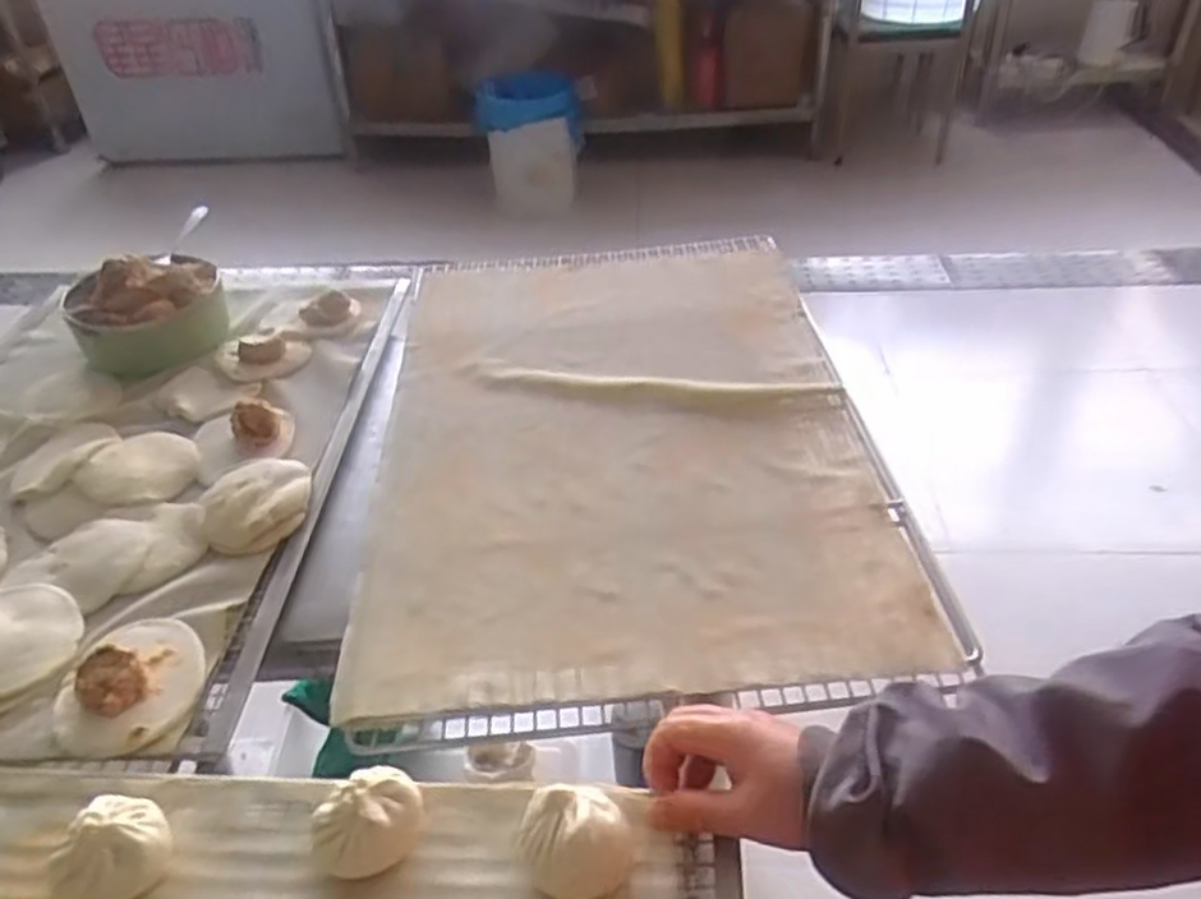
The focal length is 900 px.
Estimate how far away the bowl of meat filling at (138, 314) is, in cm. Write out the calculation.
Edges: (62, 314), (228, 314)
Real size ≈ 16.5 cm
Size in the image = 228 − 62 = 166 px
Depth = focal length × real size / size in the image = 900 × 16.5 / 166 = 89.5 cm
